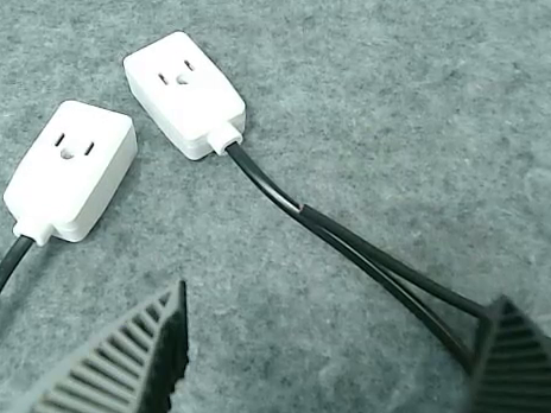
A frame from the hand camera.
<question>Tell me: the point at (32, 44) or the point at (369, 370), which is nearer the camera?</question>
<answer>In the depth comparison of the point at (32, 44) and the point at (369, 370), the closer one is the point at (369, 370).</answer>
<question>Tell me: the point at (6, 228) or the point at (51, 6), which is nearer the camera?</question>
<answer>In the depth comparison of the point at (6, 228) and the point at (51, 6), the closer one is the point at (6, 228).</answer>
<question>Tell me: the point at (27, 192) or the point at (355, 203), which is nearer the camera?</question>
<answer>In the depth comparison of the point at (27, 192) and the point at (355, 203), the closer one is the point at (27, 192).</answer>
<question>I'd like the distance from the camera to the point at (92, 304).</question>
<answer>From the viewpoint of this photo, the point at (92, 304) is 180 mm away.</answer>
